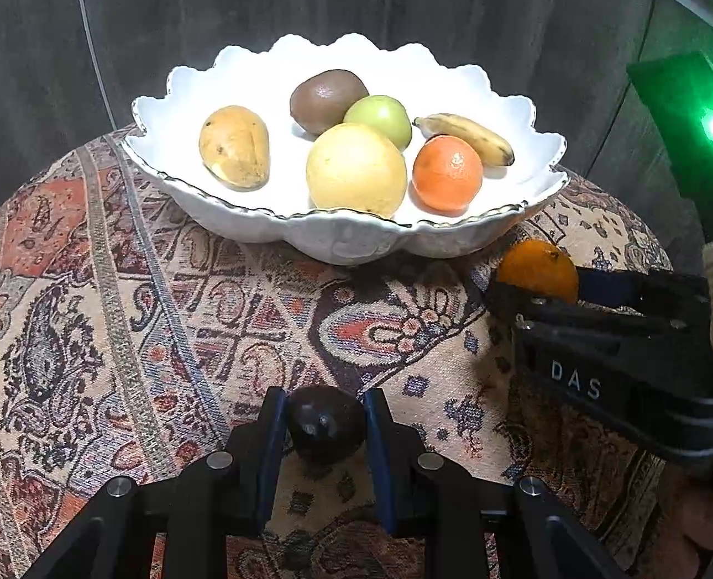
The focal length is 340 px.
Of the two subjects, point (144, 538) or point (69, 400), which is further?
point (69, 400)

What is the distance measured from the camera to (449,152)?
185mm

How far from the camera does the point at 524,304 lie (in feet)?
0.463

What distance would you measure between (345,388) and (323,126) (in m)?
0.184

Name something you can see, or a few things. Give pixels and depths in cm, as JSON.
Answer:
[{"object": "paisley cloth", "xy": [106, 322], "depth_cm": 14.2}, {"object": "white scalloped bowl", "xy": [344, 245], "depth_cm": 12.6}, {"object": "small dark round fruit", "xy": [325, 424], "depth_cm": 10.0}]

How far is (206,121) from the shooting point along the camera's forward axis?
0.190m

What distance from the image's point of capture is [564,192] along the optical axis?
261mm

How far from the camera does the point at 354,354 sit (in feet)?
0.498

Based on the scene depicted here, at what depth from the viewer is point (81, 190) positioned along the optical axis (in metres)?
0.205

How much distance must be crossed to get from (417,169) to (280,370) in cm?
13.9

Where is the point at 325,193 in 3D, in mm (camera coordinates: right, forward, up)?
(-15, 161, 47)

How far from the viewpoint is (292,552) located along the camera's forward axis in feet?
0.316

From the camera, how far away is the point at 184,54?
12.03 inches

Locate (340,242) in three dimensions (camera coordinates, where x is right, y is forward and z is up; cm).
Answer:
(-0.6, 12.3, 1.7)

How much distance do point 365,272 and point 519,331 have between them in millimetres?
86

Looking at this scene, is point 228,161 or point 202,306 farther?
point 228,161

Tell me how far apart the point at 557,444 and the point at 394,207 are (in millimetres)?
145

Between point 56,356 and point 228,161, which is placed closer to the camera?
point 56,356
